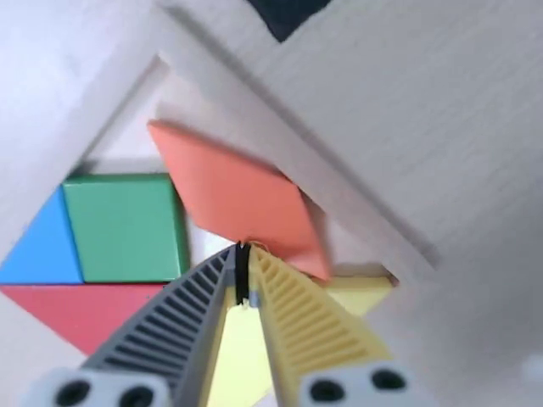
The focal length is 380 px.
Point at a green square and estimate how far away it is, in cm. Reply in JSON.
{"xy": [125, 227], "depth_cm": 12.6}
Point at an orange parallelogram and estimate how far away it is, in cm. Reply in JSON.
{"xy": [242, 199], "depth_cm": 12.3}
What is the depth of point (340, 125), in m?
0.12
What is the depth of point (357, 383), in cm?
7.2
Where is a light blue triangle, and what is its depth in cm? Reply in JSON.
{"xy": [42, 249], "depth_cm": 13.0}
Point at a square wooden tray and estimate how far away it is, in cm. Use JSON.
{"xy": [280, 156], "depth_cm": 12.2}
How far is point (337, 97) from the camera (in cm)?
11.6
